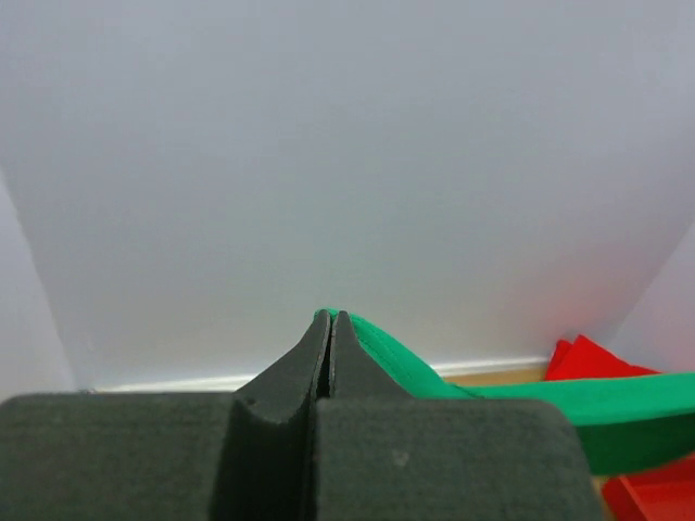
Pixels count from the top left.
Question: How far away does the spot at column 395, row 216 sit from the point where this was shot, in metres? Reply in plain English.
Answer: I'd estimate 0.716 metres.

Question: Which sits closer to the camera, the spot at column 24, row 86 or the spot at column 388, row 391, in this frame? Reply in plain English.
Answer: The spot at column 388, row 391 is closer.

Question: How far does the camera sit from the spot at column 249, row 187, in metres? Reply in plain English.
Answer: Close to 0.632 metres.

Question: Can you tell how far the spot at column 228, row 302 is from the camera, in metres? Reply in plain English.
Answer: 0.742 metres.

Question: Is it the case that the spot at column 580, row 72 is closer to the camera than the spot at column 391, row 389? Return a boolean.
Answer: False

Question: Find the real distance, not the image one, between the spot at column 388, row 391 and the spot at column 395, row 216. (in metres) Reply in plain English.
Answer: Estimated: 0.649 metres.

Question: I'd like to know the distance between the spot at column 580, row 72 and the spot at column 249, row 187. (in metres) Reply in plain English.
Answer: My estimate is 0.532 metres.

